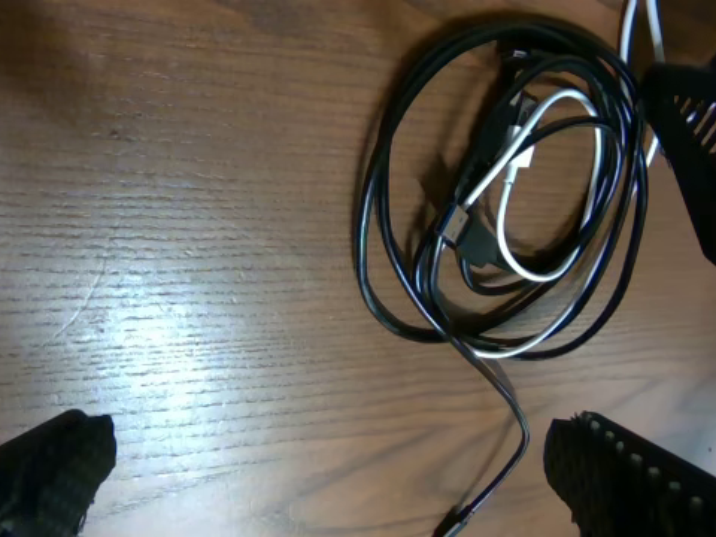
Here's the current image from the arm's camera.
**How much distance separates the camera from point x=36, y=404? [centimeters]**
The depth is 16.3 cm.

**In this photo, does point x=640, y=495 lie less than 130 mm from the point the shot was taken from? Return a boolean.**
true

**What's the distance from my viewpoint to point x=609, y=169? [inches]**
9.0 in or so.

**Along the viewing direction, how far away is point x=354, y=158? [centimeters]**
17.8 cm, roughly.

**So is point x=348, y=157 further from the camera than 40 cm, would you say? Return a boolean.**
false

